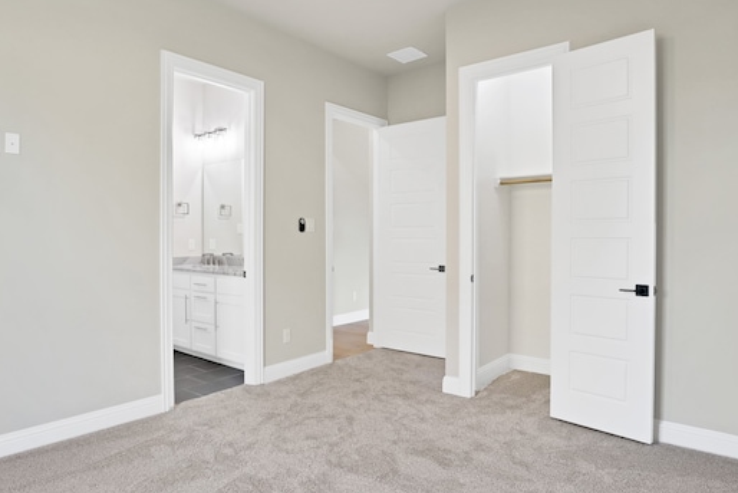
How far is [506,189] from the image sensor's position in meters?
4.30

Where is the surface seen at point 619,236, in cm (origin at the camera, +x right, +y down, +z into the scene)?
(147, -6, 285)

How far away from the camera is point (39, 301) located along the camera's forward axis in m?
2.54

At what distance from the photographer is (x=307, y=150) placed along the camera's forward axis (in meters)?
4.24

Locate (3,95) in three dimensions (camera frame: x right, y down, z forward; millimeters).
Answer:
(-1982, -818, 2392)

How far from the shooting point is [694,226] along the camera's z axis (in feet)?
9.14

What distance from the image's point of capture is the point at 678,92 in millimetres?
2822

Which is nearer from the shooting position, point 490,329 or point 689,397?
point 689,397

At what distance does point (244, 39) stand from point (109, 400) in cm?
284

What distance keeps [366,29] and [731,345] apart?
3.41 m

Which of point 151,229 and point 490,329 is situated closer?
point 151,229

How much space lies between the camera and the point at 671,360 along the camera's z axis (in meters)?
2.86

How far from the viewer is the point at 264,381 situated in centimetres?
380

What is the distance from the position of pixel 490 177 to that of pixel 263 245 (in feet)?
6.61

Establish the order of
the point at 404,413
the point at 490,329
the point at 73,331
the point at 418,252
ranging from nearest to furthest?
1. the point at 73,331
2. the point at 404,413
3. the point at 490,329
4. the point at 418,252

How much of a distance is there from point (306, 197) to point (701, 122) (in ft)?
9.42

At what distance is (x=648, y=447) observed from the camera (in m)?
2.76

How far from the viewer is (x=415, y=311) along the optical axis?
486 centimetres

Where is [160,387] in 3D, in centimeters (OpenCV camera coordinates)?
(-144, 97, 312)

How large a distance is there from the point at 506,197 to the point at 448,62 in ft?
4.35

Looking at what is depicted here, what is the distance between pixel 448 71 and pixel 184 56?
6.51ft

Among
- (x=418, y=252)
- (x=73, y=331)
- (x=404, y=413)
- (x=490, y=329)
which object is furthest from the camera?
(x=418, y=252)
